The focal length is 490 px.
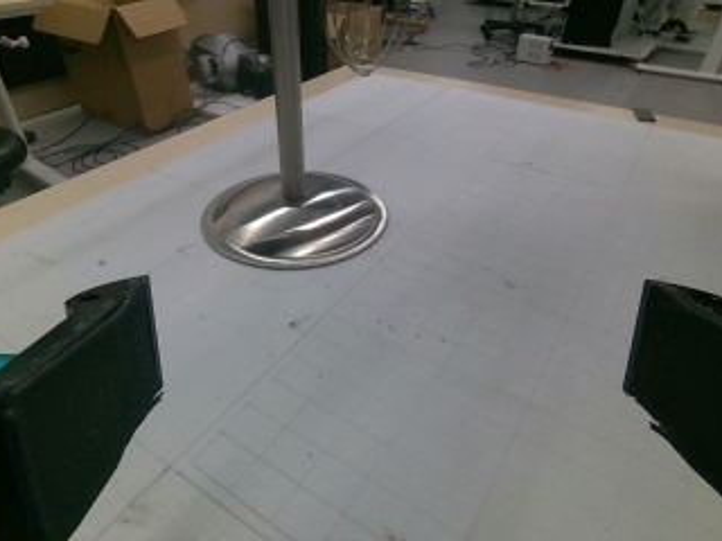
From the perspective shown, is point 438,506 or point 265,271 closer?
point 438,506

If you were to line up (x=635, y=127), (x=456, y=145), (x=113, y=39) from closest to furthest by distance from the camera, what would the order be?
(x=456, y=145)
(x=635, y=127)
(x=113, y=39)

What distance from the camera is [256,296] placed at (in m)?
0.31

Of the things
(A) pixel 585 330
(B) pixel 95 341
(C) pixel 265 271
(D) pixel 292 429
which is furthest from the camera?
(C) pixel 265 271

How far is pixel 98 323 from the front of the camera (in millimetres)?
69

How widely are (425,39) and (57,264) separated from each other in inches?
141.68

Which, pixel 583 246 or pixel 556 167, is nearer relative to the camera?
pixel 583 246

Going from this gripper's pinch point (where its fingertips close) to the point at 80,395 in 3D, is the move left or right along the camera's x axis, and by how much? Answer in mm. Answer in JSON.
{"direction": "left", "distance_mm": 44}

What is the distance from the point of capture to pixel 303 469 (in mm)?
218

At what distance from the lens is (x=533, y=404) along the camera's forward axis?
0.826 feet

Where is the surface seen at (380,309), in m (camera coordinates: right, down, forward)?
(0.012, 0.025, 0.307)

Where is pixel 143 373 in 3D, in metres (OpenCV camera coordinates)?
(-0.037, 0.018, 0.082)

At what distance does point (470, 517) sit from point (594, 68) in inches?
131.93

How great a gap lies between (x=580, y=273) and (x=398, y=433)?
18.8cm

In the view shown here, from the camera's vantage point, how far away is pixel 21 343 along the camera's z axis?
273 mm

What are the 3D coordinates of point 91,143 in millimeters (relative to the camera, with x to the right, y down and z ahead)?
(-1128, -534, 1985)

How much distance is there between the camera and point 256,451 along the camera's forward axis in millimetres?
224

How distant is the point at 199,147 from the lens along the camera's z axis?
502 mm

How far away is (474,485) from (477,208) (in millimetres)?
248

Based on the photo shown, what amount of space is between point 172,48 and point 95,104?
0.46 m

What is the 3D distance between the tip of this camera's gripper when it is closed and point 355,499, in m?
0.13

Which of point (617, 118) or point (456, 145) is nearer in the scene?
point (456, 145)

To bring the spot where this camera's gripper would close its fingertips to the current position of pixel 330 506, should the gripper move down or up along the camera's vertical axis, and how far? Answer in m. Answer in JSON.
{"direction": "down", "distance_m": 0.093}

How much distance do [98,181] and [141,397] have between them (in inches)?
16.71

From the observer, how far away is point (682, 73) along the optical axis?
280.3cm

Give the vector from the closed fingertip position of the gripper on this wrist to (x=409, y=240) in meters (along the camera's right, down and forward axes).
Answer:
(0.030, -0.029, 0.258)

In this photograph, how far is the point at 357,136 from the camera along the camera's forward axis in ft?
1.74
